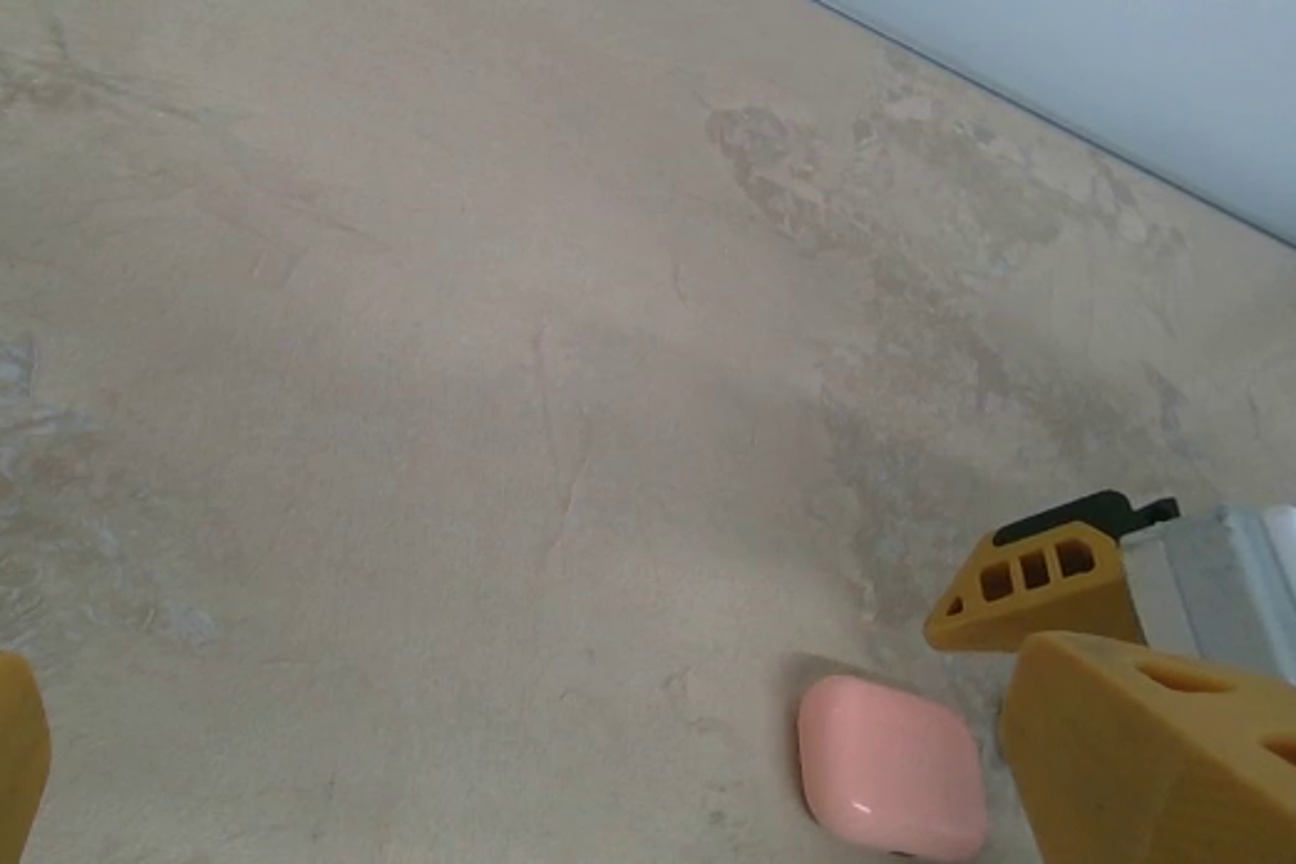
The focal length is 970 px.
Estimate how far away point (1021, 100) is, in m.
0.72
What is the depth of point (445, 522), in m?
0.27
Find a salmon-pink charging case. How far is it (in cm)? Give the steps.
Location: (890, 758)
Opposite edges: (878, 847), (908, 694)
Apparent size = √((908 − 878)² + (847 − 694)²) = 156 px
Actual size ≈ 4.3 cm
Distance = focal length × actual size / apparent size = 970 × 4.3 / 156 = 26.7 cm
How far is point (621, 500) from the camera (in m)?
0.30
